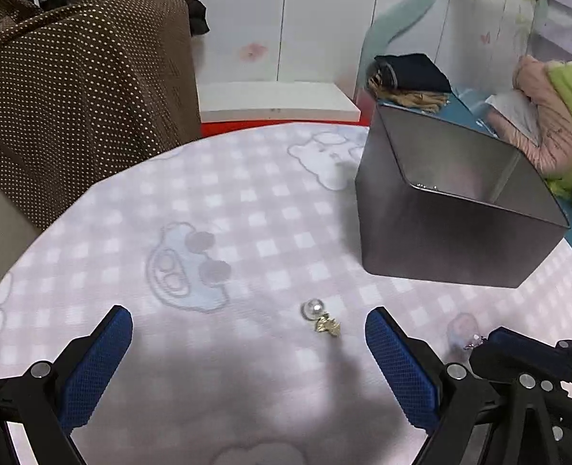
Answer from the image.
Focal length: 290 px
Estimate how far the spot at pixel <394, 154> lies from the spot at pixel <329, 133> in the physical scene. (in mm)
146 millimeters.
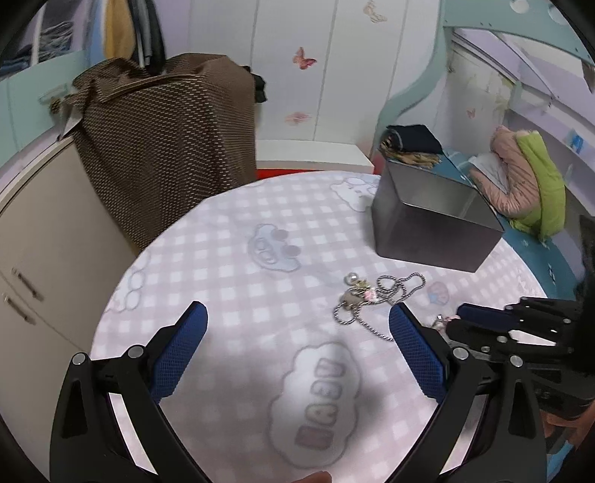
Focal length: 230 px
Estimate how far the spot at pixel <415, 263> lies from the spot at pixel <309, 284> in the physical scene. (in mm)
120 millimeters.
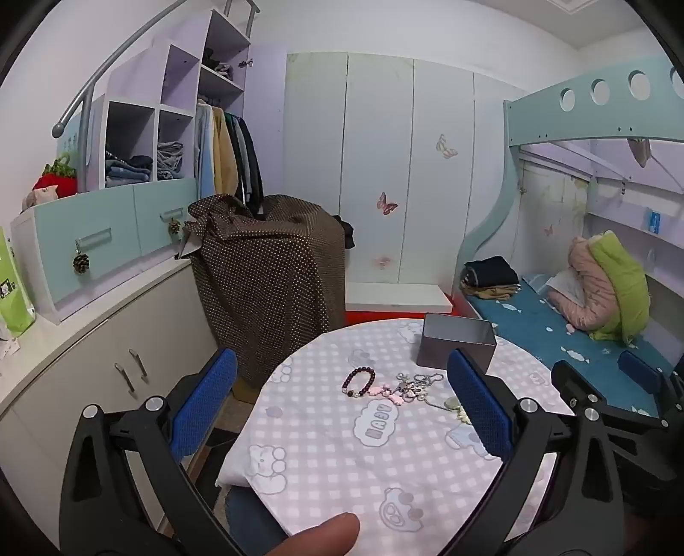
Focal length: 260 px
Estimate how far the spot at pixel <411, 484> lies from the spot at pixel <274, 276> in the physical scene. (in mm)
735 millimeters.
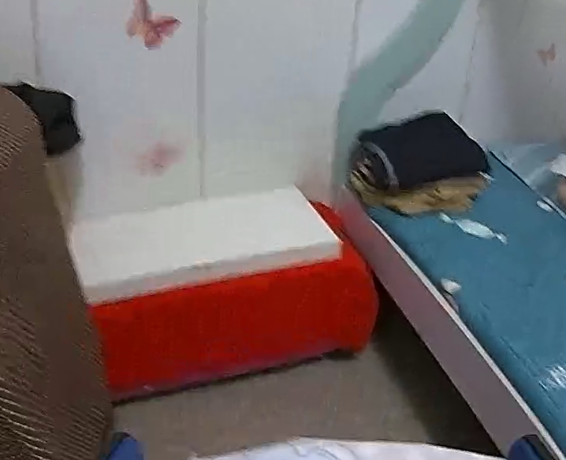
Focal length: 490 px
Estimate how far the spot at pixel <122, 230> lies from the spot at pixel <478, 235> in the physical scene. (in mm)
876 millimeters.
